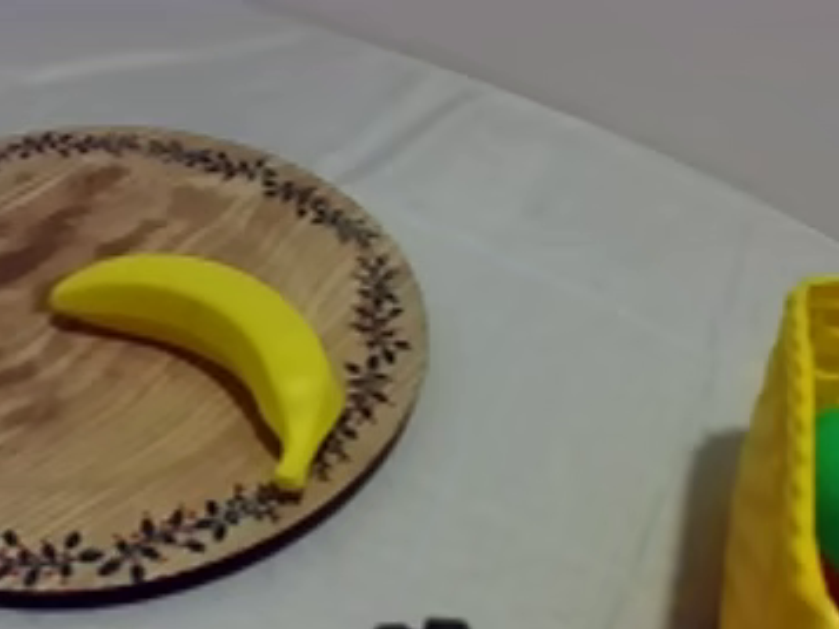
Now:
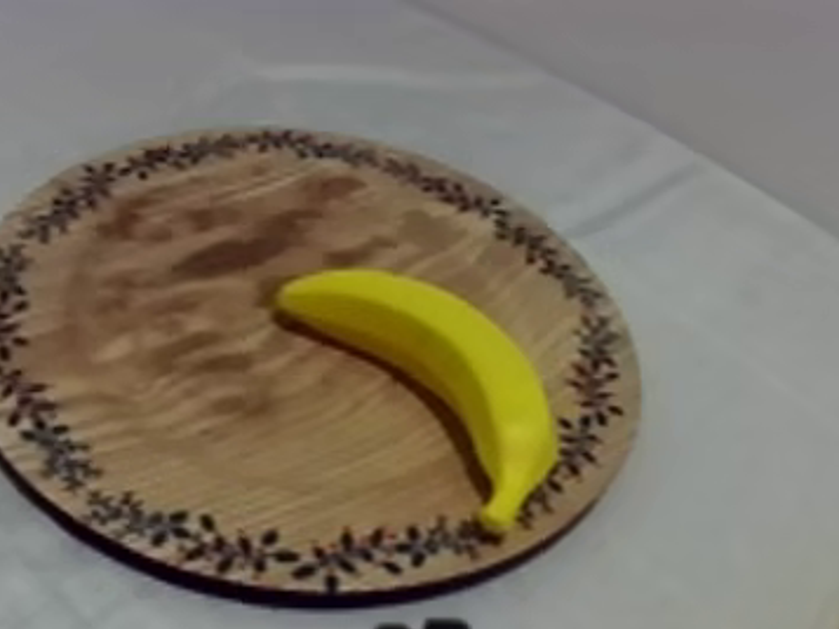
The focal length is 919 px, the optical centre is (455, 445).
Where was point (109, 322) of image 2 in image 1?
out of view
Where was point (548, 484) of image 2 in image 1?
[342, 432]
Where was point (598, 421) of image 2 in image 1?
[386, 359]
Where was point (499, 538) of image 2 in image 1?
[298, 496]
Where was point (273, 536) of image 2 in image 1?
[76, 538]
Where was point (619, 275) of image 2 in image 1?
[394, 211]
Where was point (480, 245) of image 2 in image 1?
[250, 207]
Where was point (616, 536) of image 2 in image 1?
[423, 470]
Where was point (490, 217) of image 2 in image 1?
[257, 178]
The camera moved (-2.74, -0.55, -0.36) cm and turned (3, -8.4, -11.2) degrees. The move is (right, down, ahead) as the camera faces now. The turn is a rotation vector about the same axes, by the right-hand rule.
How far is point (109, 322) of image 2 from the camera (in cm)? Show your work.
Match in image 1: out of view, so can't triangulate
Depth by eye: about 36.4 cm
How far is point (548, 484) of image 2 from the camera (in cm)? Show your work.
Match in image 1: (342, 432)
Lens distortion: small
Corrected for the turn = (342, 432) rotated by (-3, 8.4, 11.2) degrees = (476, 471)
Shift in x = 476 - 548 = -72 px
Pixels from centre = 476 - 455 = 21 px
Depth = (focal length * move right - pixels from centre * move ahead) / shift = (919 * (-2.74) - 21 * (-0.36)) / (-72) = (-2518.06 - (-7.56)) / (-72) = -2510.5 / (-72) = 34.9 cm
